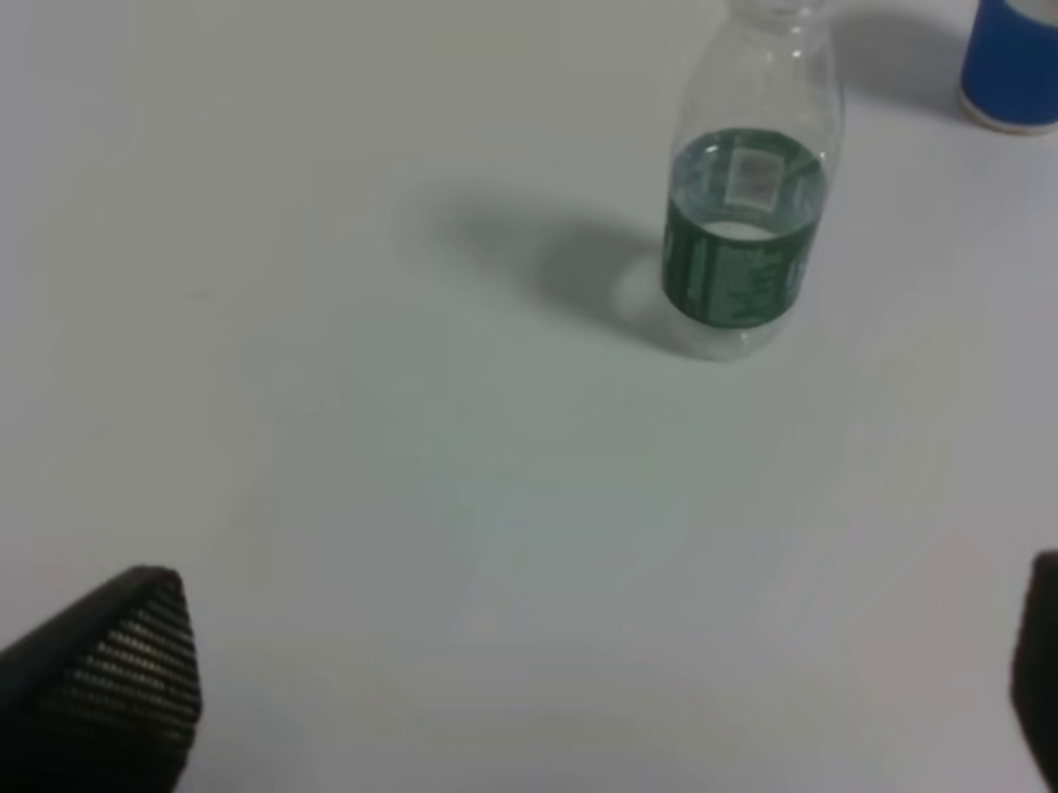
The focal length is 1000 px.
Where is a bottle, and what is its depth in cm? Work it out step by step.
Location: (757, 136)
Opposite edges: (674, 156), (826, 194)
Size in pixels = sqrt((826 - 674)^2 + (194 - 156)^2) = 157 px
Real size ≈ 5.6 cm
Depth = focal length * real size / size in pixels = 1000 * 5.6 / 157 = 35.7 cm
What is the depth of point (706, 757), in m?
0.321
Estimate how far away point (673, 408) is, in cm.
40.4
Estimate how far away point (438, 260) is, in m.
0.454
